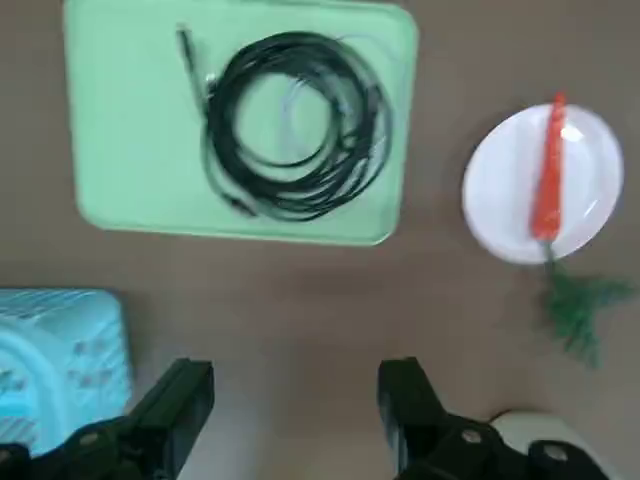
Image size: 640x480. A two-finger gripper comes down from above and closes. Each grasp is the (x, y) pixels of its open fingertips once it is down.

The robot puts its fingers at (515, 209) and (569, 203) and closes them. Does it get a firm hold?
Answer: Yes

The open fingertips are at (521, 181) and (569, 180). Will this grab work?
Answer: Yes

